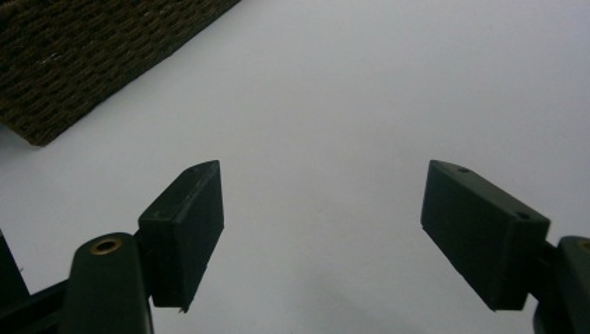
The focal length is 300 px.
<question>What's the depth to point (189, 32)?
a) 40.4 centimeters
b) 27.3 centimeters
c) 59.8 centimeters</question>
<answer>a)</answer>
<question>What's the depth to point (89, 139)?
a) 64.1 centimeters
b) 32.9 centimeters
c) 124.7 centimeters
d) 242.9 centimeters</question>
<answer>b)</answer>
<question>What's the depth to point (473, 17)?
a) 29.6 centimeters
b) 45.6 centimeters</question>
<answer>a)</answer>
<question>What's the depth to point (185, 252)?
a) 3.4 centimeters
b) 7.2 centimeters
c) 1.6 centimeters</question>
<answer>b)</answer>
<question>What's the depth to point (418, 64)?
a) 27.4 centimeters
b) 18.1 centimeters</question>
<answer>a)</answer>
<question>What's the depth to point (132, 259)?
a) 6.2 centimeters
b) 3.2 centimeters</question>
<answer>a)</answer>
